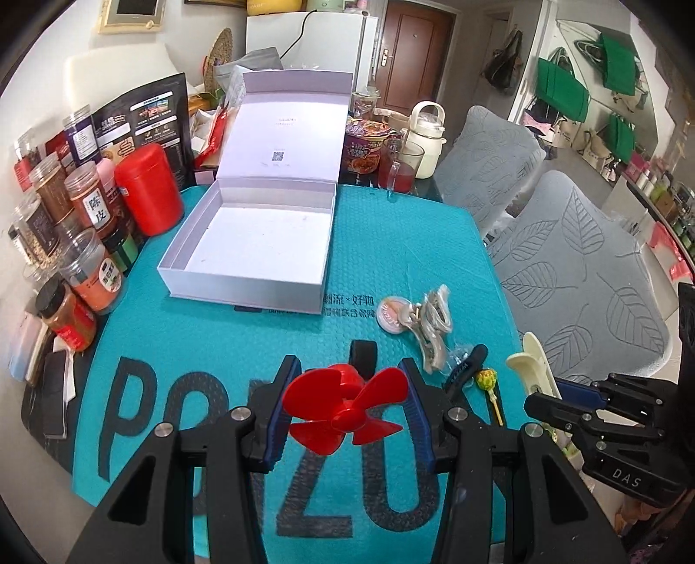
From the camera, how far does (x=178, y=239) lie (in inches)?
12.80

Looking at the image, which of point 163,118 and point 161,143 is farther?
point 161,143

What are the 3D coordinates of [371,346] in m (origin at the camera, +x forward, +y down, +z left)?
(0.274, 0.055, -0.027)

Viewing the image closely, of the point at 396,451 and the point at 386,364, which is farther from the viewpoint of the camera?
the point at 386,364

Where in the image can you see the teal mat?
[391,242]

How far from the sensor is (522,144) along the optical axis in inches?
22.31

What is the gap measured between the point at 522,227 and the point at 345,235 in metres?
0.39

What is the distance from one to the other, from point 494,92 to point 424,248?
90.91 inches

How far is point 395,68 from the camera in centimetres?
266.5

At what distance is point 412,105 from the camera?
3.13 metres

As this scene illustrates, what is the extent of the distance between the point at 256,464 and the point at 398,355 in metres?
0.27

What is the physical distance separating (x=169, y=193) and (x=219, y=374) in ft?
1.09

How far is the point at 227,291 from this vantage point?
31.0 cm

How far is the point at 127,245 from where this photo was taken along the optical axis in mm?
328

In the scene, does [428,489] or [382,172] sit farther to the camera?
[382,172]

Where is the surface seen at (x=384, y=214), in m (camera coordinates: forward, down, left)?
(0.471, -0.145, -0.070)

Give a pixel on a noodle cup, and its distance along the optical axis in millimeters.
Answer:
(362, 147), 520 millimeters

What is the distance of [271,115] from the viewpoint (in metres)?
0.42

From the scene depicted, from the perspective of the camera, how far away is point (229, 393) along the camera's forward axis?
0.860 feet

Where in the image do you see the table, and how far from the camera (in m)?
[434,242], 0.442 m
